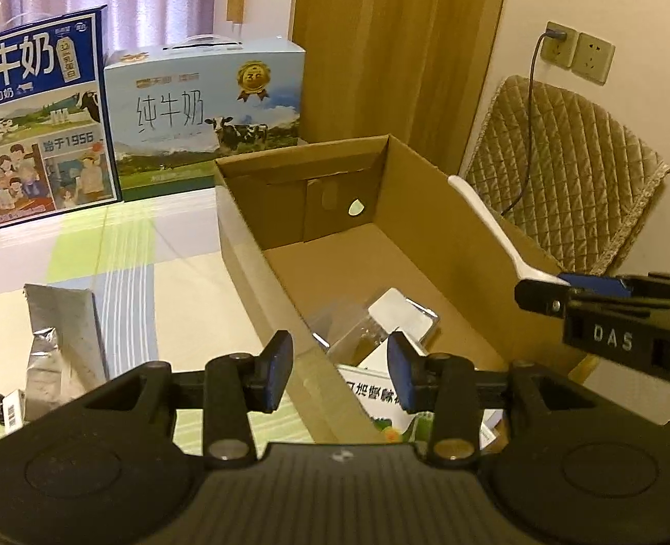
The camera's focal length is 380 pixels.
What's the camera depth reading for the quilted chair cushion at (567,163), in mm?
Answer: Maybe 620 mm.
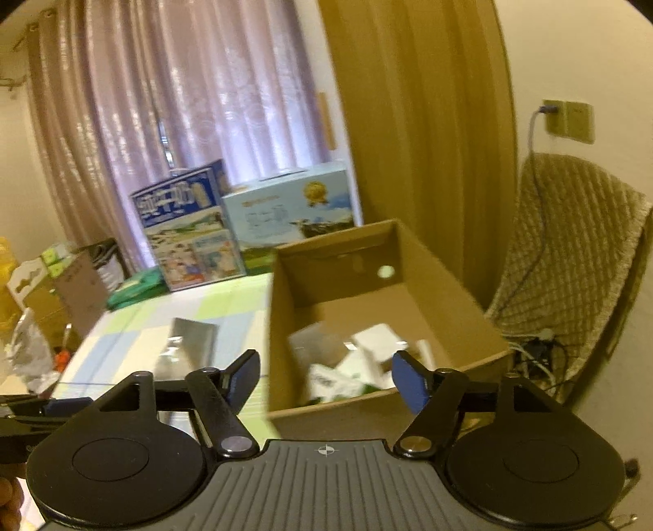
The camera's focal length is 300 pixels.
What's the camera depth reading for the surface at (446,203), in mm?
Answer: Maybe 795 mm.
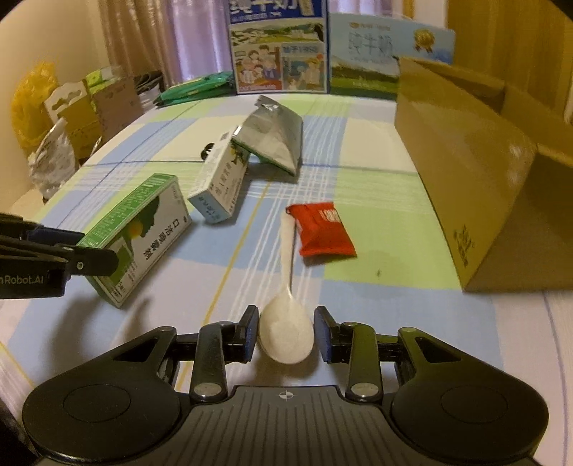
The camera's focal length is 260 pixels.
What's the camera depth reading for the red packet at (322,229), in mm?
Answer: Maybe 217 mm.
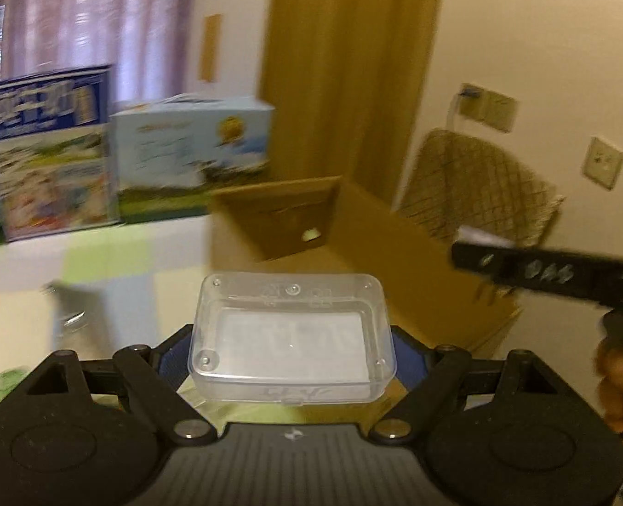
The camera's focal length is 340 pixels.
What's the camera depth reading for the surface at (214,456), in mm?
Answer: Maybe 52 mm.
